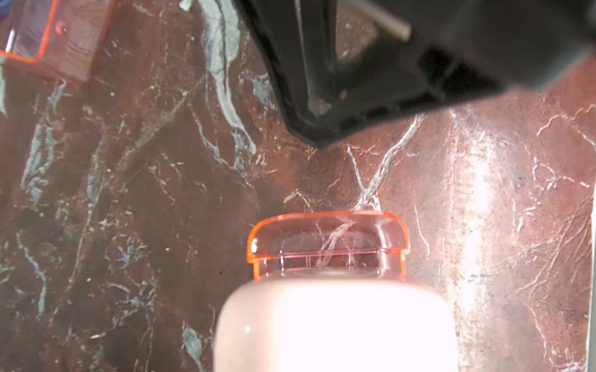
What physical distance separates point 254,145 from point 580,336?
0.163 m

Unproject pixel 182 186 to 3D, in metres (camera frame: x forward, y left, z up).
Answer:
(0.162, 0.052, -0.001)

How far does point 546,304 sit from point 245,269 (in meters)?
0.132

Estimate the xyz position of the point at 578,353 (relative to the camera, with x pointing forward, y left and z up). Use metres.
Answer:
(0.124, -0.119, -0.067)

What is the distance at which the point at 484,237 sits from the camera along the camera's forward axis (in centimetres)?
13.8

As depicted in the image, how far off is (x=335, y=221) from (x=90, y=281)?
0.115 m

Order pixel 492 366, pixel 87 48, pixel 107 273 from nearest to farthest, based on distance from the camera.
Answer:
pixel 492 366 < pixel 107 273 < pixel 87 48

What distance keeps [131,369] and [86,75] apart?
131 millimetres

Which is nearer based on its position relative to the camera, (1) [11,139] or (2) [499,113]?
(2) [499,113]

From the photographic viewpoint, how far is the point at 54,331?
0.159 metres

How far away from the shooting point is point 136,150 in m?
0.169

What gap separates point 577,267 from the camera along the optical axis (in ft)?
0.426

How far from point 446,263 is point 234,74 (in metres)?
0.127

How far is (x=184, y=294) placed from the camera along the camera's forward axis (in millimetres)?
153

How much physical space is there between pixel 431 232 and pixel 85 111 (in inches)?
6.71

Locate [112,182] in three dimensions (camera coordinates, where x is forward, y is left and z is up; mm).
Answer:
(168, 85, 0)

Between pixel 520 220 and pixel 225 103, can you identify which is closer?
pixel 520 220

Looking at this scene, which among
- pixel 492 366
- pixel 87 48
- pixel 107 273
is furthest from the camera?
pixel 87 48

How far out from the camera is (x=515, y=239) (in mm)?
136

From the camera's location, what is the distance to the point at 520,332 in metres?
0.129

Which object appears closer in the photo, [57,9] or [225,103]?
[225,103]

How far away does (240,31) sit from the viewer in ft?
0.562

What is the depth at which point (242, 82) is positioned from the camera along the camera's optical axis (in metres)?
0.167
